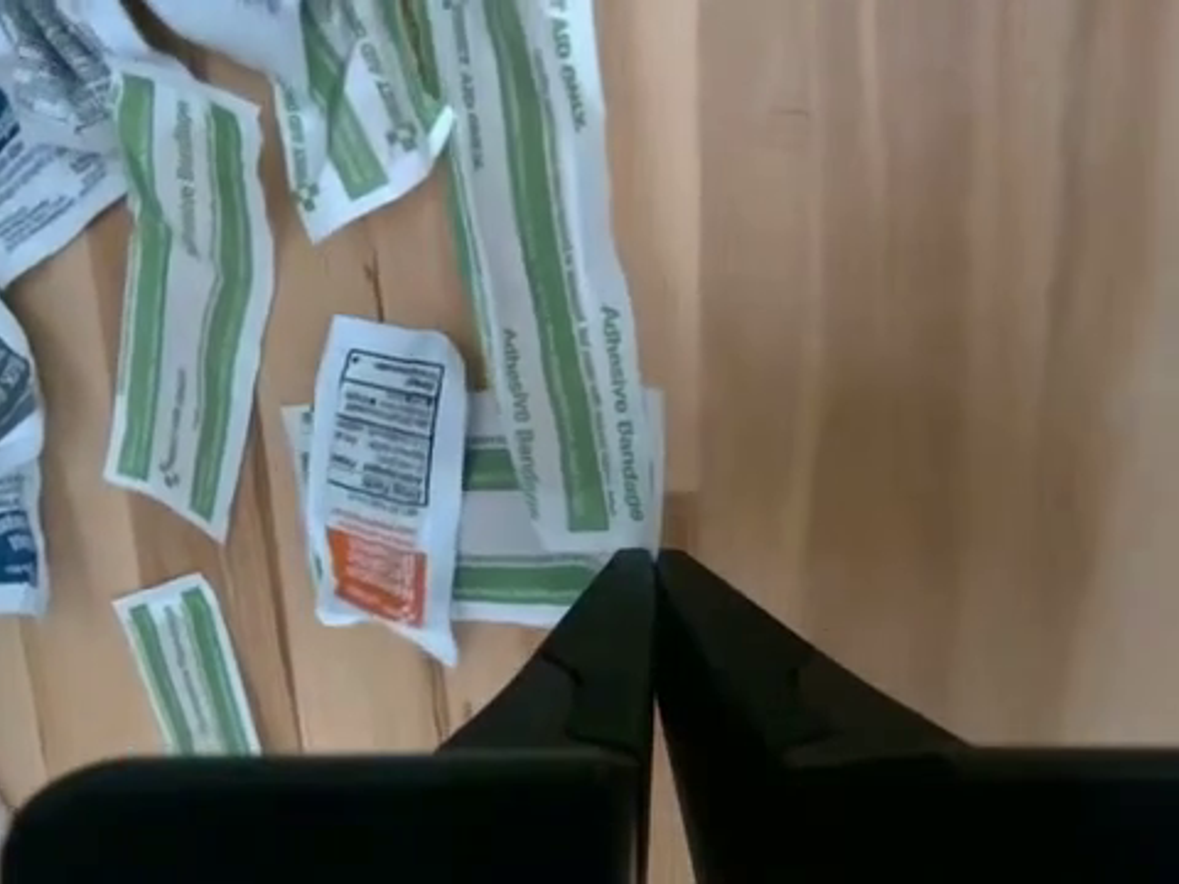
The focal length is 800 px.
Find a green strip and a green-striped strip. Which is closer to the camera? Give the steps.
Green strip: pixel (529, 119), depth: about 11.9 cm
Green-striped strip: pixel (136, 111), depth: about 13.9 cm
Depths: 11.9 < 13.9
Answer: green strip
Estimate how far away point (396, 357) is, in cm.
13.6
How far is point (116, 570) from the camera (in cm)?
18.4
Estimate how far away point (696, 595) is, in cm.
8.8
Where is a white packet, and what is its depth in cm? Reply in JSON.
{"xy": [391, 369], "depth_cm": 13.6}
